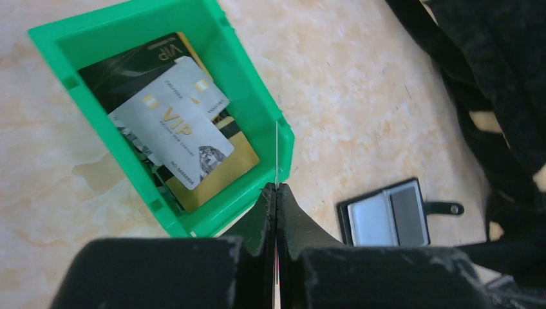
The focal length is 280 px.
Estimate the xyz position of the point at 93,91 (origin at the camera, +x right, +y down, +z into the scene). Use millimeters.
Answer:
(-139, -48, 207)

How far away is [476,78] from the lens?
38.9cm

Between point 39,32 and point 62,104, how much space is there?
3.21 inches

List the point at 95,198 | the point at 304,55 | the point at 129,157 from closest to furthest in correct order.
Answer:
the point at 129,157, the point at 95,198, the point at 304,55

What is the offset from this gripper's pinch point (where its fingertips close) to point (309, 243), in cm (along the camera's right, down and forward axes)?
(0.8, 0.4, -7.6)

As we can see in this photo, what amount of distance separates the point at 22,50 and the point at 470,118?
570 mm

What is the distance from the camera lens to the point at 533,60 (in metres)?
0.339

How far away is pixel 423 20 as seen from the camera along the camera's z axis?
40.7 centimetres

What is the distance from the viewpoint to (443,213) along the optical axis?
0.402 m

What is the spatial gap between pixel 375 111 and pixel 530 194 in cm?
28.9

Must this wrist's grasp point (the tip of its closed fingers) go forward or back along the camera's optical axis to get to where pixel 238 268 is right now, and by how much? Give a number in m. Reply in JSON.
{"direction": "back", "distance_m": 0.116}

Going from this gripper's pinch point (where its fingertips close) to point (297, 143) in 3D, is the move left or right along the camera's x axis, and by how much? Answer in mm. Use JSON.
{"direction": "right", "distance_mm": 24}

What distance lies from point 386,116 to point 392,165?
0.231 ft

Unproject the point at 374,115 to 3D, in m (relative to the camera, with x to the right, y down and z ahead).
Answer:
(0.134, -0.054, 0.385)

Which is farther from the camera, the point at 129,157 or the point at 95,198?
the point at 95,198

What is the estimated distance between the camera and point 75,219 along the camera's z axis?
0.221 meters

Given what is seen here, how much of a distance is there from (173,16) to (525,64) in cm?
41.4

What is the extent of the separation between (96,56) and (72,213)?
0.125 metres

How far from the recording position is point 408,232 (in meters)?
0.383

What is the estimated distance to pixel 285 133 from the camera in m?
0.226

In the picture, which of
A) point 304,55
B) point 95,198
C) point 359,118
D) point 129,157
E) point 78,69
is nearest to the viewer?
point 129,157

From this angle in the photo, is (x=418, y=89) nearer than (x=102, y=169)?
No

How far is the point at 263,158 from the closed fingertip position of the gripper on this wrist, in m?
0.130

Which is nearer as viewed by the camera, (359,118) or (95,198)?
(95,198)

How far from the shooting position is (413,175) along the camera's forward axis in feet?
1.357

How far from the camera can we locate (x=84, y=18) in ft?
0.553

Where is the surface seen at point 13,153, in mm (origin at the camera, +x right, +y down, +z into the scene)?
(-199, -1, 207)
